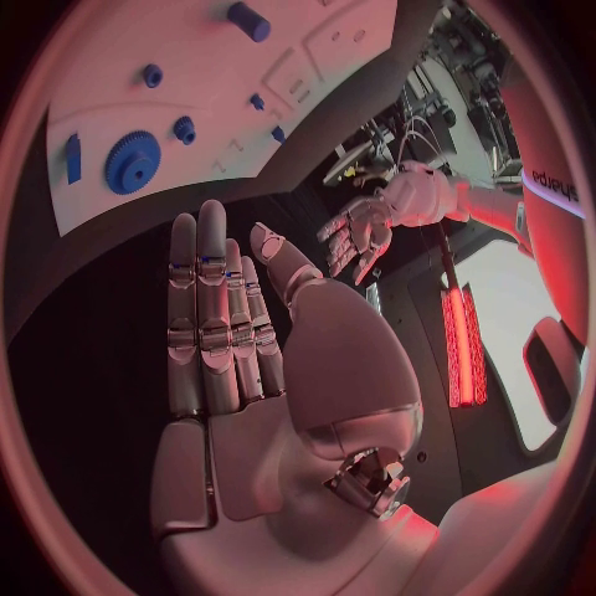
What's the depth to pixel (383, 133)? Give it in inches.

39.9 in

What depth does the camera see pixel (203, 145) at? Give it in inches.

6.8 in

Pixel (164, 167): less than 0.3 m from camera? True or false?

true

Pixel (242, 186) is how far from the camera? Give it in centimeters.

39.2 cm

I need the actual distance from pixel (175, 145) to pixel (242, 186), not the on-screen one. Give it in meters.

0.271 m

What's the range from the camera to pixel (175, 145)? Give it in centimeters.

13.7 cm

